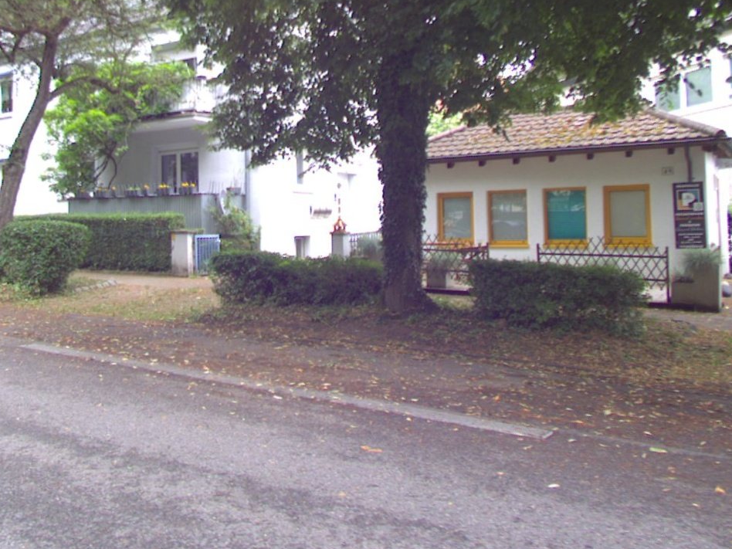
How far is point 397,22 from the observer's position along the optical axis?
7.82m

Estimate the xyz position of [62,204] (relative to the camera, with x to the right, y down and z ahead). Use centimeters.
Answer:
(-882, -195, 2140)

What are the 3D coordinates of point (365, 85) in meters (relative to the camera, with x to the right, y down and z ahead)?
(-0.01, -2.97, 12.43)

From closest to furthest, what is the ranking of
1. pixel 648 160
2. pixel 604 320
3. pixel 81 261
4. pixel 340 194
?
pixel 604 320 < pixel 81 261 < pixel 648 160 < pixel 340 194

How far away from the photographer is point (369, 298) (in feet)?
35.0

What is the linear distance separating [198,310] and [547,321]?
547cm

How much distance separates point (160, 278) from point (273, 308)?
7.60 m

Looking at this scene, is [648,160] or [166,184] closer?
[648,160]

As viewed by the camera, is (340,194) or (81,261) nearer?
(81,261)

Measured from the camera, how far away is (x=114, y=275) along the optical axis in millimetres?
18333

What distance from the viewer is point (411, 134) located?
972 cm

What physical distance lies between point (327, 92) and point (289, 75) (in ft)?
3.66

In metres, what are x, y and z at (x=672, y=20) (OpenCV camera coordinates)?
(4.01, -3.30, 10.80)

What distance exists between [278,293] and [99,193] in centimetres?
1082

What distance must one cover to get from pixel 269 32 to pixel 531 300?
15.9 feet

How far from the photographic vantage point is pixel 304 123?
450 inches

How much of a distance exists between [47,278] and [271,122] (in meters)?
4.98

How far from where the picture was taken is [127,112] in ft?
64.7

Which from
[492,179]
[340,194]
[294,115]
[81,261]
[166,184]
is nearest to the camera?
[294,115]

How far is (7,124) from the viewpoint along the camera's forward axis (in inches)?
956

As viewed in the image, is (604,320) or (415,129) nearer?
(604,320)

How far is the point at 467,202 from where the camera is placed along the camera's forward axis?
1754 centimetres

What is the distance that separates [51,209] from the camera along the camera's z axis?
76.8 feet
